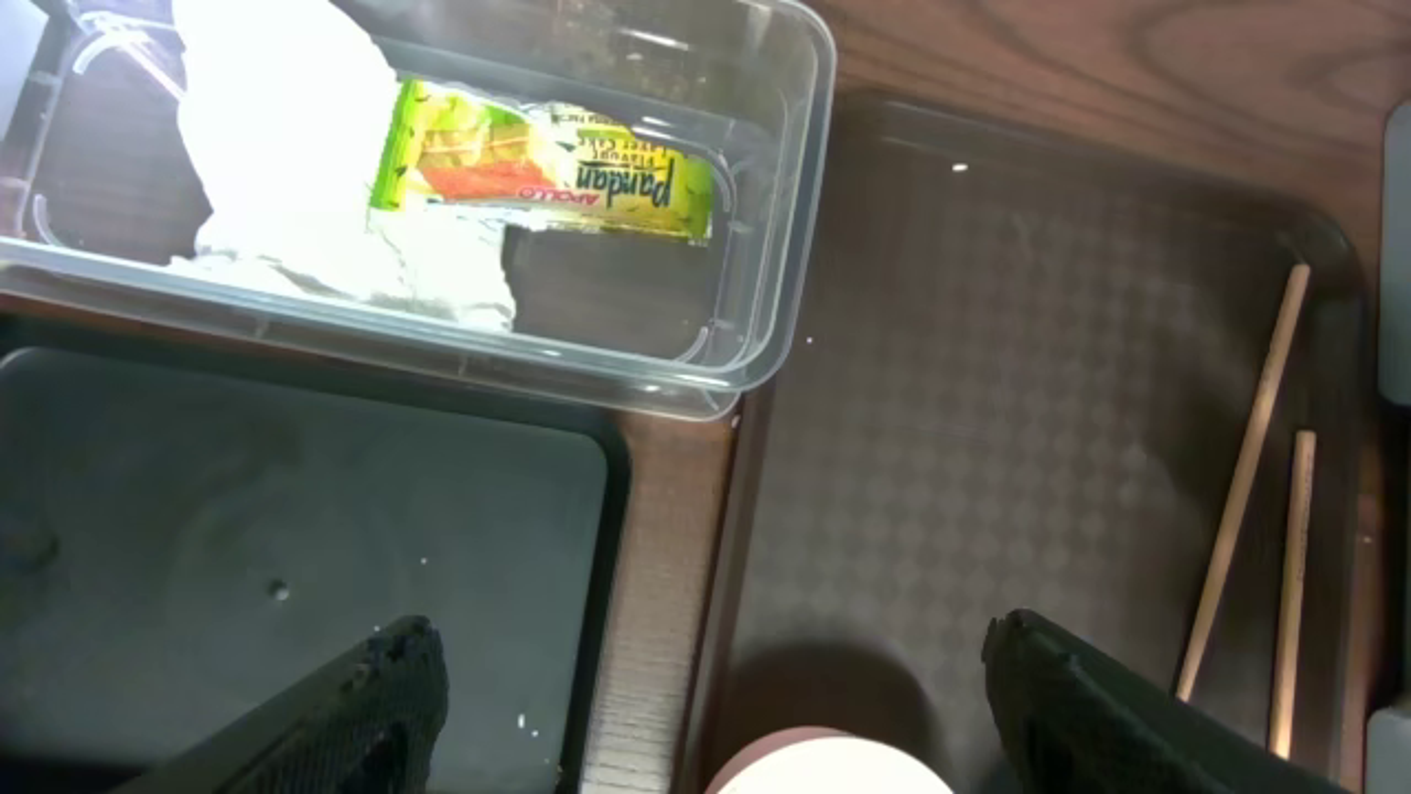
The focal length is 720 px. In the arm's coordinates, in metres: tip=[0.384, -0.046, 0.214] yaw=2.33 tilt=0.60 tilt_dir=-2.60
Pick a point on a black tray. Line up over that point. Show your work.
Black tray: at (993, 431)
Where the gripper would land: (634, 539)
Offset right in the image: about 0.168 m
Offset up in the image: about 0.049 m
Image right, in the arm's axes = (cos(yaw), sin(yaw)) = (cos(2.33), sin(2.33)) = (-0.688, 0.725)
Image up, in the arm's axes = (-sin(yaw), cos(yaw)) = (-0.725, -0.688)
Move = offset right * image right + offset up * image up = 0.168 * (-0.688, 0.725) + 0.049 * (-0.725, -0.688) = (-0.151, 0.088) m
Goal = tip + move = (0.384, -0.046) + (-0.151, 0.088) = (0.233, 0.042) m
Distance to move = sqrt((-0.151)^2 + 0.088^2) = 0.175 m
Lined up already (within 0.02 m)? 0.175 >= 0.02, so no
